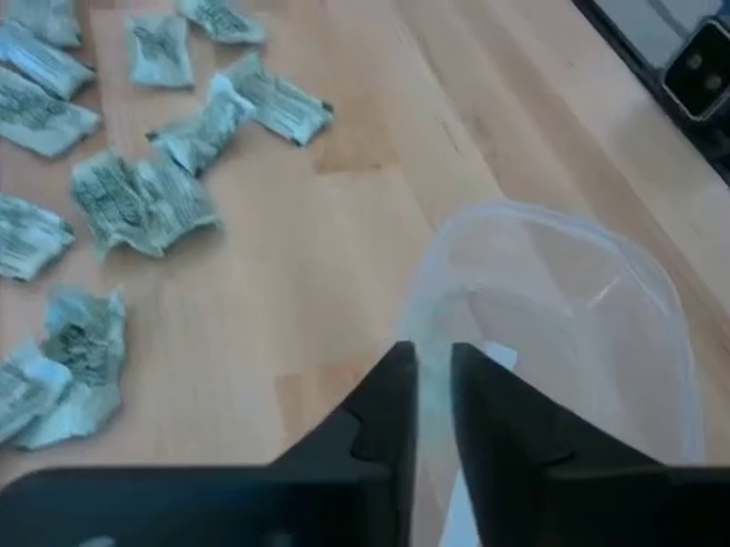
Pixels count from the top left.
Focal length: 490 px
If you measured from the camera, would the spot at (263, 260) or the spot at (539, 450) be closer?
the spot at (539, 450)
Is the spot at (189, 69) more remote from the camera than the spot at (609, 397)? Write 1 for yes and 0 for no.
1
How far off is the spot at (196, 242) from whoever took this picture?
~21.2 cm
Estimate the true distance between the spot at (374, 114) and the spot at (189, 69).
~9.8 cm
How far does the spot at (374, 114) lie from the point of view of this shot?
~26.6 cm
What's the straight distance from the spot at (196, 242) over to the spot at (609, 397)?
~18.4 cm
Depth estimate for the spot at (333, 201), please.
~23.2 cm
